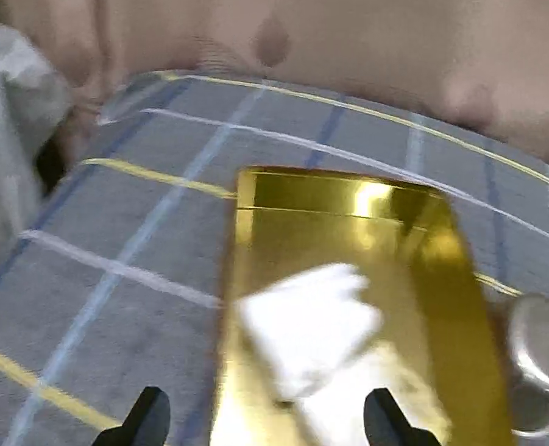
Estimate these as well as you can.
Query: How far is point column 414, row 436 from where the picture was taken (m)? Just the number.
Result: 0.078
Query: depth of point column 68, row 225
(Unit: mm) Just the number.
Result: 300
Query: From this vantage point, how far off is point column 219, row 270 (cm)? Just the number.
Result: 28.1
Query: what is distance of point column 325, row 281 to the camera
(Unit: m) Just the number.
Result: 0.228
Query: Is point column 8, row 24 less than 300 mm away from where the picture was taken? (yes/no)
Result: No.
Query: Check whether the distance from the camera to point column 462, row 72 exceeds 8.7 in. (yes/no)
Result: Yes.
